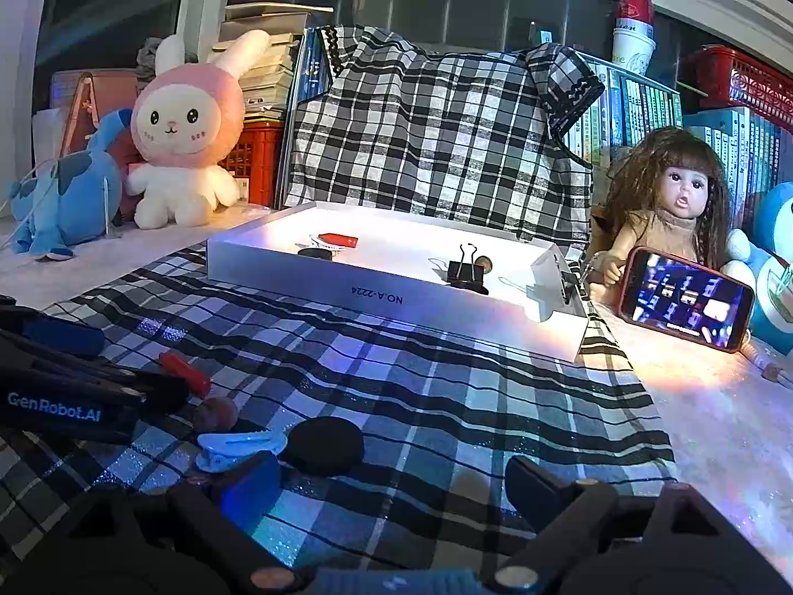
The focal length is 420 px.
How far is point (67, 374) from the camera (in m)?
0.105
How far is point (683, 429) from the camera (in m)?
0.225
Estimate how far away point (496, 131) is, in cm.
46.4
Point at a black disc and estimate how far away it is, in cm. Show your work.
Position in the image: (323, 446)
Endpoints: (286, 446), (363, 446)
Size in pixels = 363 - 286 = 77 px
Actual size: about 3.3 cm
Distance = focal length * actual size / size in pixels = 420 * 3.3 / 77 = 18.0 cm
